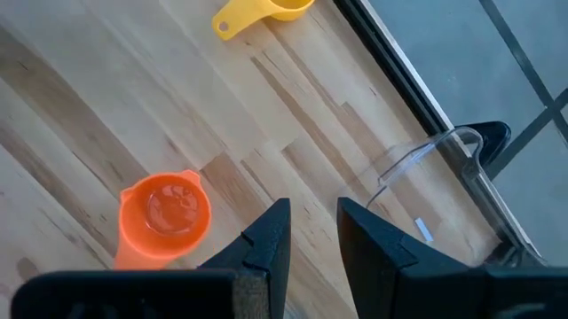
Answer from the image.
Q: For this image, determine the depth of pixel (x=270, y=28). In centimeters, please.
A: I'd say 36.5 cm.
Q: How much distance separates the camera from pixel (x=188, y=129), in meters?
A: About 0.341 m from the camera.
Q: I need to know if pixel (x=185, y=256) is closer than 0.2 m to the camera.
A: No
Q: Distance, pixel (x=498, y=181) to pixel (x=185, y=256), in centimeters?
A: My estimate is 159.6 cm.
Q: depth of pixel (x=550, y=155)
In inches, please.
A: Looks like 59.8 in.
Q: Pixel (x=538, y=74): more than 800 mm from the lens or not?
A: Yes
